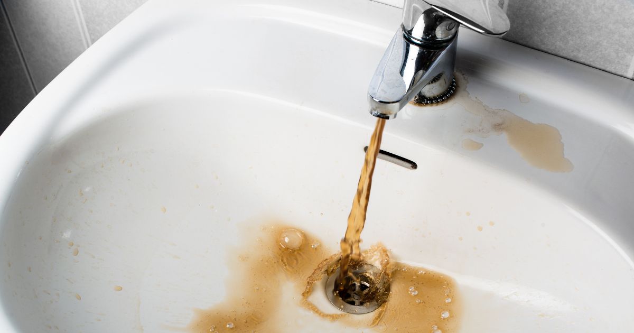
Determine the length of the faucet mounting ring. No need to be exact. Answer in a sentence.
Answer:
I'd guess 4 centimetres.
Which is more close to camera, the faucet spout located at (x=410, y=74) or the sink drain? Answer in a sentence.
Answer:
The faucet spout is the nearer one.
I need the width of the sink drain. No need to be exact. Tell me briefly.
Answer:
roughly 7 centimetres
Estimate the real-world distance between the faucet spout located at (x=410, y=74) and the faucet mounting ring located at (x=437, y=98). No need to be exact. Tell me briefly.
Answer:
About 9 centimetres, straight-line.
